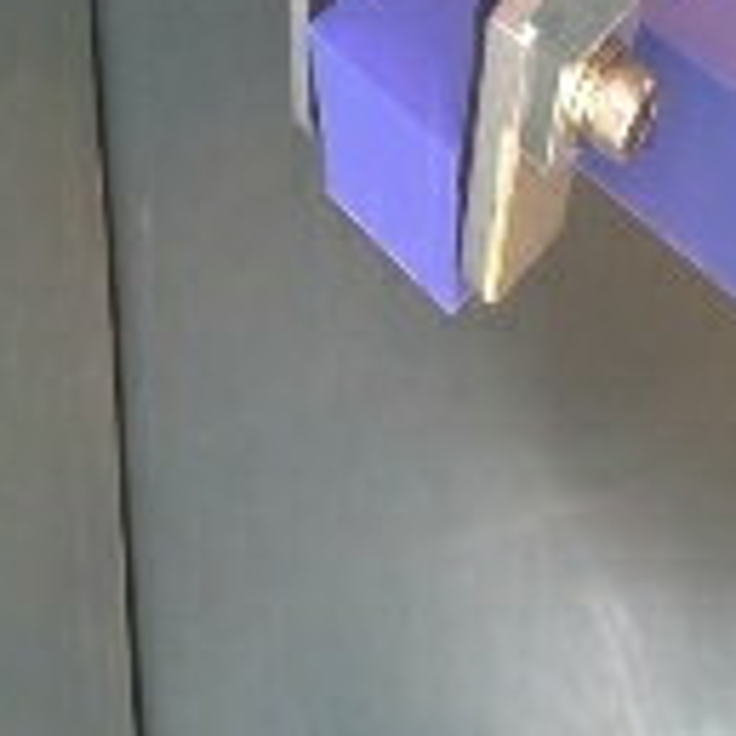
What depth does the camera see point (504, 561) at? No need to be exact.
0.32 m

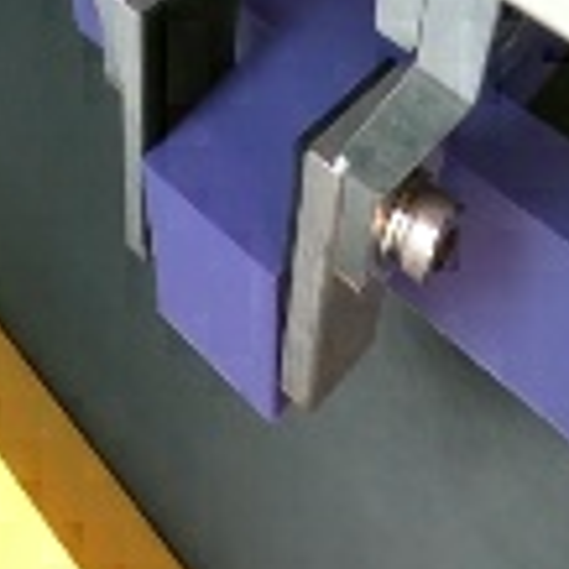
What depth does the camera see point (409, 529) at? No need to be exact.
0.25 m

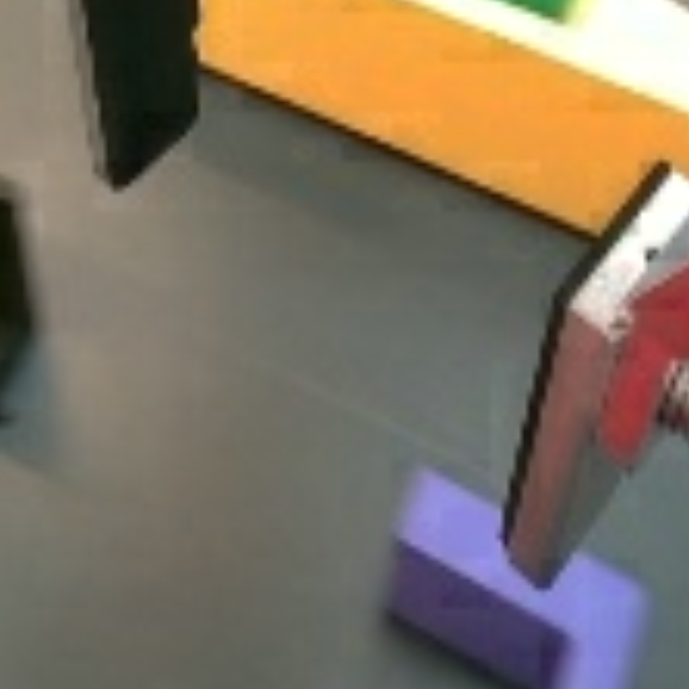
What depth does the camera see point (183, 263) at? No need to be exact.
0.35 m

